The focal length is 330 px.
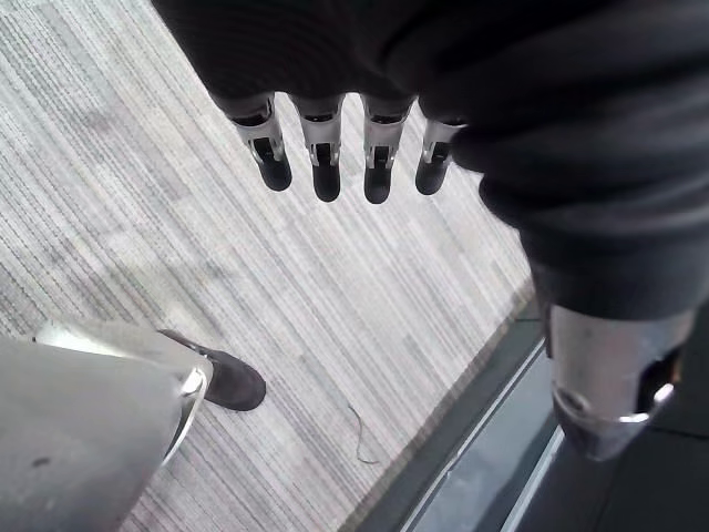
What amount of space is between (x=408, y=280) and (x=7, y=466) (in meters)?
0.601

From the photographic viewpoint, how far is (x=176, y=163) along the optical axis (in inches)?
20.50

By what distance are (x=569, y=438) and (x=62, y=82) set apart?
69.5 centimetres

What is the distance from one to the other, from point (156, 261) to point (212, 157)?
185 mm

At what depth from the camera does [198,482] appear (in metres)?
0.465

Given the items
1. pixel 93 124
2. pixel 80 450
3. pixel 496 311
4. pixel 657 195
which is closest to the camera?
pixel 657 195

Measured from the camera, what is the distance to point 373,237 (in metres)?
0.648

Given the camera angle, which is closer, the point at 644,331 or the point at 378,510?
the point at 644,331

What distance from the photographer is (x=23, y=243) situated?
429 millimetres

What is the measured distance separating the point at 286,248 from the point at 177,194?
18.0cm

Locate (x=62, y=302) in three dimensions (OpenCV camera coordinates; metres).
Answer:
(-0.393, 0.033, 0.437)

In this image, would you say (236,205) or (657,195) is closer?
(657,195)

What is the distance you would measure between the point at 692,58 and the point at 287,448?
0.583m

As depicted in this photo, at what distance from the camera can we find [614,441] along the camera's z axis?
0.082 meters

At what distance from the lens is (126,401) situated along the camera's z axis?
165 millimetres

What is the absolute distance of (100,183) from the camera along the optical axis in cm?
47.5

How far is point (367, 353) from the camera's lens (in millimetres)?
603

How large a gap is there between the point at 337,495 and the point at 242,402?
215mm

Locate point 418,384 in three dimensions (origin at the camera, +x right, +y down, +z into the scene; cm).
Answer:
(9.8, 20.0, 63.2)

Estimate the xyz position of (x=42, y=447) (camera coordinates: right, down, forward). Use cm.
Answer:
(-10.6, 5.6, 11.0)

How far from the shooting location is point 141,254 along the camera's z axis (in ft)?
1.583

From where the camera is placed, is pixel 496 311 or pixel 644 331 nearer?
pixel 644 331

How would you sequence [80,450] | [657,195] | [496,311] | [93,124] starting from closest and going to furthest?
1. [657,195]
2. [80,450]
3. [93,124]
4. [496,311]
